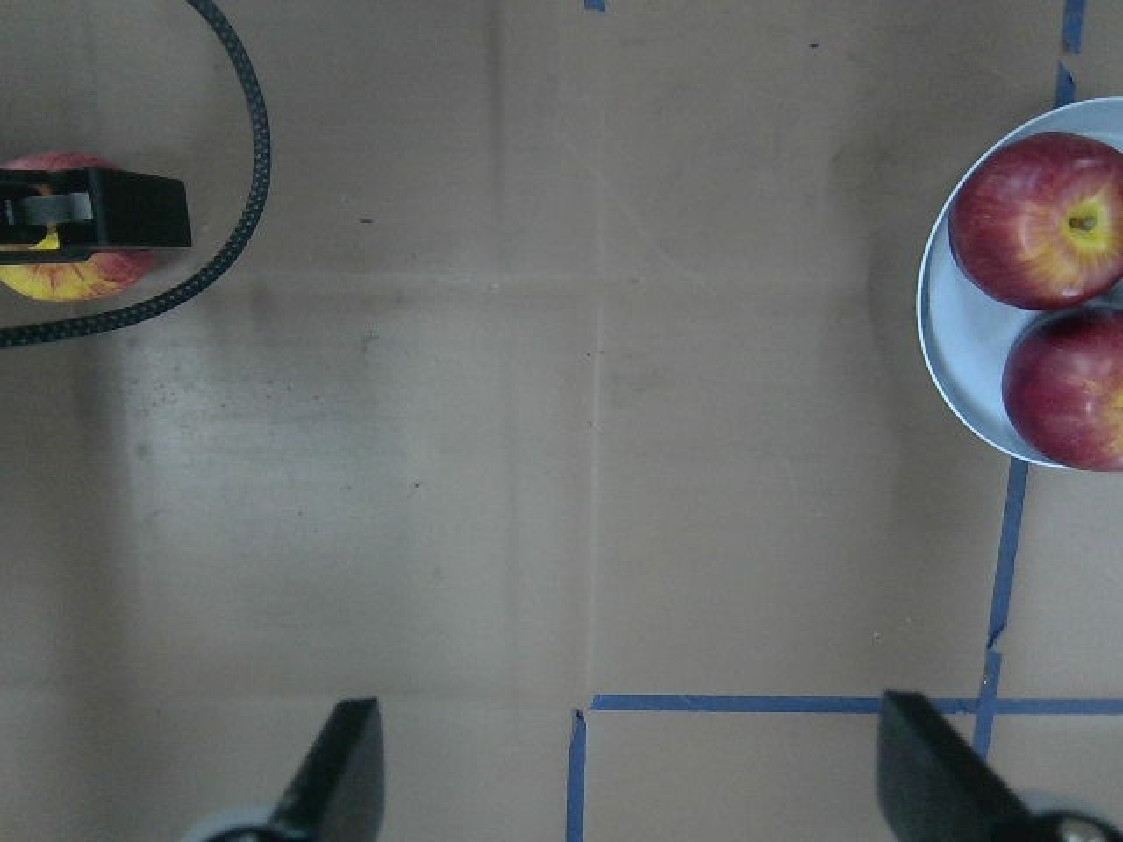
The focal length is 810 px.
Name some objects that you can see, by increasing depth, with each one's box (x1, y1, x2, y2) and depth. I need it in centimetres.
- red apple: [949, 132, 1123, 310]; 34.8 cm
- red apple: [1002, 307, 1123, 470]; 37.3 cm
- white bowl: [916, 96, 1123, 468]; 41.9 cm

